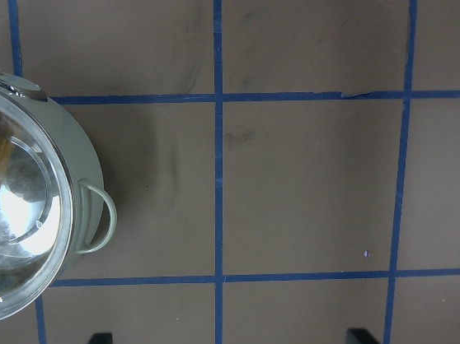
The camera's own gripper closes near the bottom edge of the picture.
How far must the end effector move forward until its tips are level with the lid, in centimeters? 27.6
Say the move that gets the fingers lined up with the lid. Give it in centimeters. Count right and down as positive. [-23.4, -3.7]
